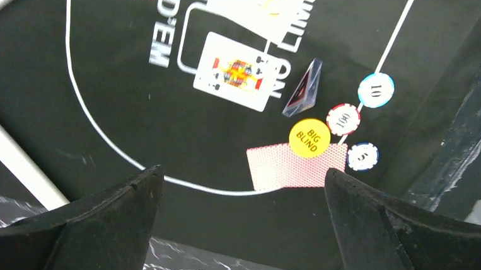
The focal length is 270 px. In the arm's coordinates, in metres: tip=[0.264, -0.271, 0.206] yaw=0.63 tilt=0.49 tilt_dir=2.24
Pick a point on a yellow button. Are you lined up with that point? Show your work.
Yellow button: pixel (310, 132)
Going straight down, the gripper lands at: (248, 95)
Offset right in the picture ≈ 0.076 m
Offset up in the picture ≈ -0.044 m
Picture right, in the arm's axes = (cos(yaw), sin(yaw)) = (cos(0.63), sin(0.63)) = (0.808, 0.589)
Picture up, in the arm's axes = (-sin(yaw), cos(yaw)) = (-0.589, 0.808)
Move = offset right × picture right + offset up × picture up = 0.076 × (0.808, 0.589) + (-0.044) × (-0.589, 0.808) = (0.087, 0.009) m
Target = tip + move = (0.264, -0.271) + (0.087, 0.009) = (0.351, -0.262) m
Distance to move = √(0.087² + 0.009²) = 0.087 m
Lined up (within 0.02 m)? 0.087 ≥ 0.02, so no
